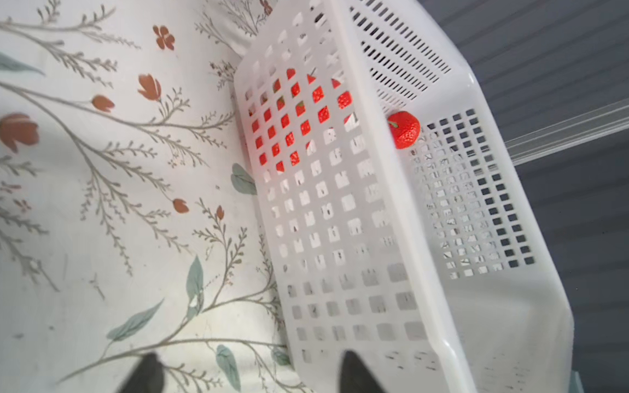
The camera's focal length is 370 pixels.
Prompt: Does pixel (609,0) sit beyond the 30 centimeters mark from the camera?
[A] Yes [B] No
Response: [A]

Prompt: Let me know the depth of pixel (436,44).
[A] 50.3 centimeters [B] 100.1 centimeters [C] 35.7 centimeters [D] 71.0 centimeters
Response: [C]

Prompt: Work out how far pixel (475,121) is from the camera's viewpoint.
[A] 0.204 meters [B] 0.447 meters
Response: [B]

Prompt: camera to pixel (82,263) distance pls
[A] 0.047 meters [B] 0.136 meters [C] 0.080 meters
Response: [B]

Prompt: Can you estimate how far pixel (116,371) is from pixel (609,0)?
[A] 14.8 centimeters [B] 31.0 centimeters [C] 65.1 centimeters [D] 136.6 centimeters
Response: [C]

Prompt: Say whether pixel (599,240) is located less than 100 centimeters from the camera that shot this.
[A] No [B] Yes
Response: [B]

